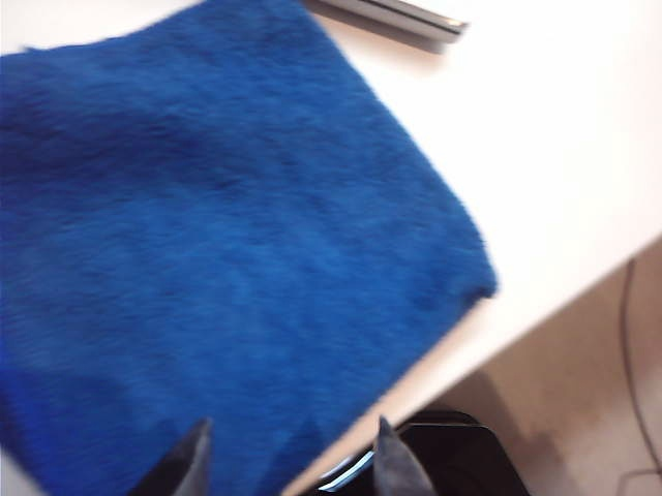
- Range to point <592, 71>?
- 25.1 cm
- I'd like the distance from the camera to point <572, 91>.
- 24.2 cm
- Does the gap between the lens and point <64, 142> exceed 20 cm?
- No
